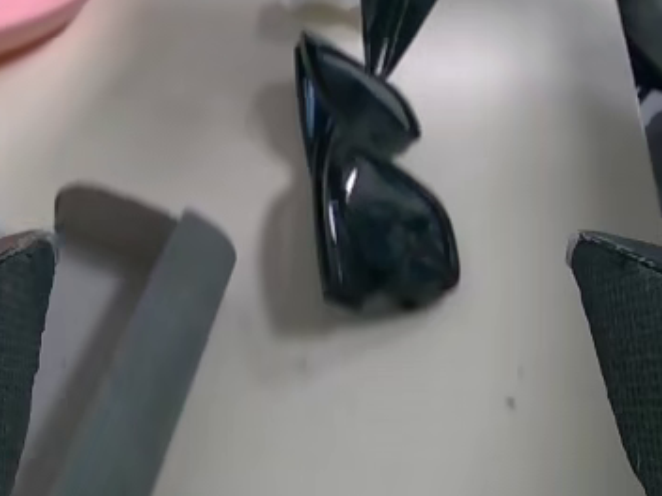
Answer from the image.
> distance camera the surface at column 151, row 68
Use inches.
That's 12.0in.
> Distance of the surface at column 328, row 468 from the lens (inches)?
The depth is 7.7in.
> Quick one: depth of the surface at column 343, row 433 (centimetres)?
The depth is 20.5cm.
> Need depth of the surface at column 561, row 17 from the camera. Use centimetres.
Roughly 38.9cm.
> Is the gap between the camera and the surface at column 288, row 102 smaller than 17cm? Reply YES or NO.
NO.
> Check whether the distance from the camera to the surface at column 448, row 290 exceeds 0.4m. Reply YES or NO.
NO.
